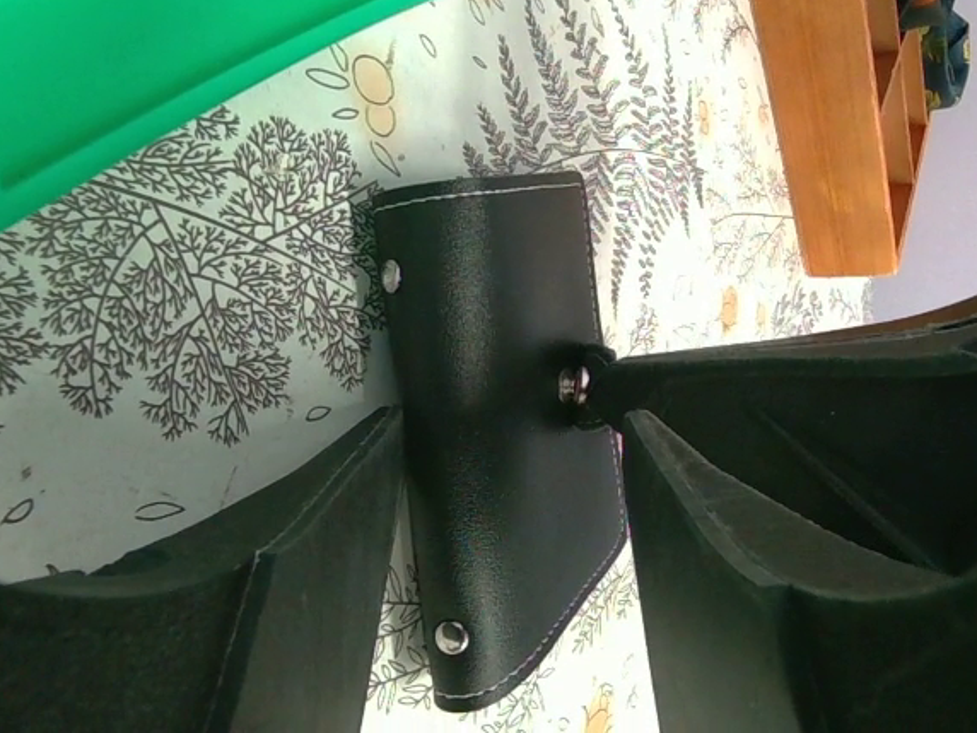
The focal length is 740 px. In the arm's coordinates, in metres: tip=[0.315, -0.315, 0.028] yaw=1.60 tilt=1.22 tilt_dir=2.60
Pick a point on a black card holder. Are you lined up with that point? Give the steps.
Black card holder: pixel (484, 253)
Spot straight below the gripper: (498, 421)
Gap right in the image ≈ -0.006 m
Gap up in the image ≈ 0.034 m
Image right, in the arm's axes = (cos(yaw), sin(yaw)) = (cos(1.60), sin(1.60)) = (-0.029, 1.000)
Image up, in the arm's axes = (-sin(yaw), cos(yaw)) = (-1.000, -0.029)
Move = gap right × image right + gap up × image up = -0.006 × (-0.029, 1.000) + 0.034 × (-1.000, -0.029) = (-0.034, -0.007) m
Goal = tip + move = (0.315, -0.315) + (-0.034, -0.007) = (0.281, -0.322) m
Distance to move = √((-0.034)² + (-0.007)²) = 0.035 m
Lined up (within 0.02 m)? 0.035 ≥ 0.02, so no
